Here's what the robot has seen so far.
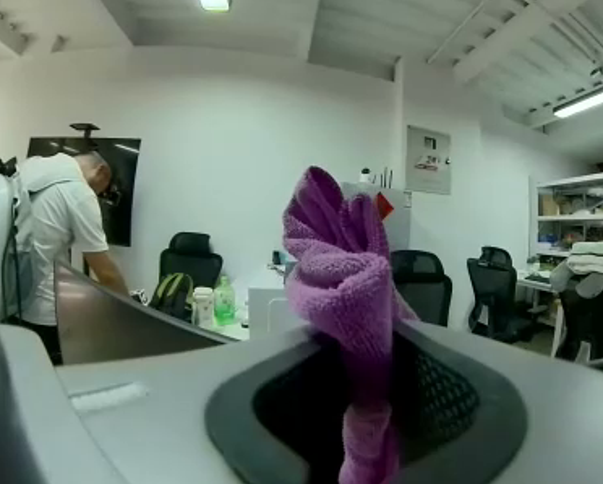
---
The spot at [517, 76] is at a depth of 1.4 m.
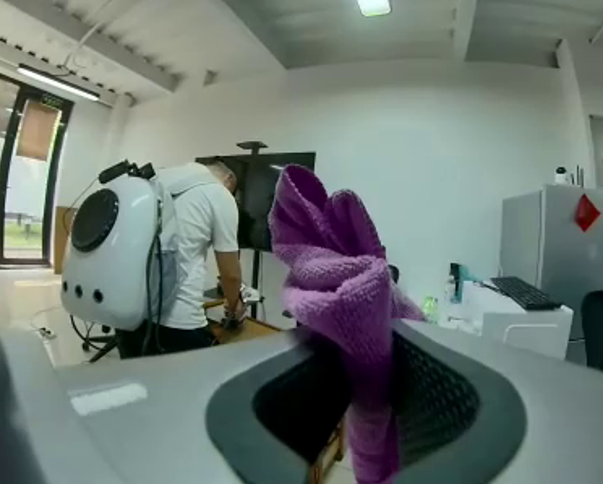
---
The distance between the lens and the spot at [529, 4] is 0.7 m.
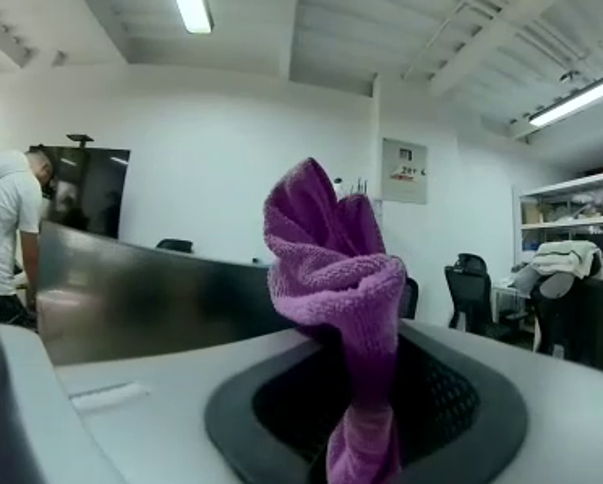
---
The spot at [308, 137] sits 2.0 m from the camera.
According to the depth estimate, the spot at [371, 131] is 2.0 m from the camera.
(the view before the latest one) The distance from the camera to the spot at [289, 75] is 2.1 m.
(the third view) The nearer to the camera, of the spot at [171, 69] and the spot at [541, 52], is the spot at [541, 52].
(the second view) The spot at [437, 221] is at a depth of 1.5 m.
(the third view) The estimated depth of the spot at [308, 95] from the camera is 2.0 m.
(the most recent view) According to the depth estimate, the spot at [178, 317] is 0.2 m from the camera.
